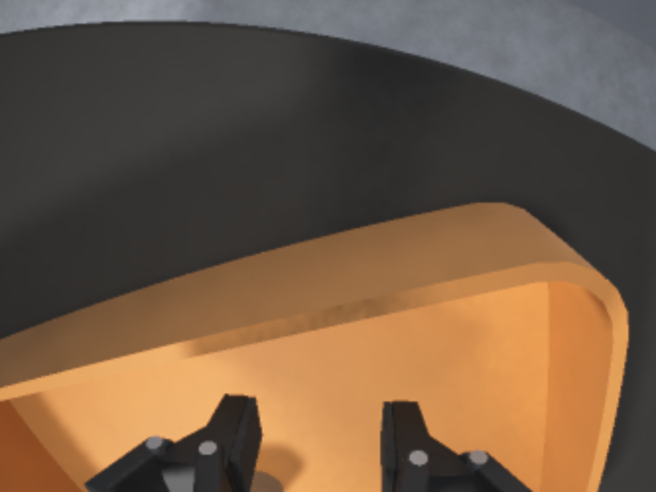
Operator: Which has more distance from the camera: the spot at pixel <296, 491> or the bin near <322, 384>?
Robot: the spot at pixel <296, 491>
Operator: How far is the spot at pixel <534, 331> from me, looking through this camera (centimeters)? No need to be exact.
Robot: around 16cm
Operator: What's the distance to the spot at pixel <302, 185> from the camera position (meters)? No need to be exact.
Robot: around 0.15m
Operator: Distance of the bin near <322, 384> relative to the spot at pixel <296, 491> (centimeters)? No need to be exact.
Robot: around 8cm
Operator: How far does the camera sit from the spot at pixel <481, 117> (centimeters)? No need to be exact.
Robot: around 14cm
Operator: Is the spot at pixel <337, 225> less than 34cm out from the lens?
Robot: yes
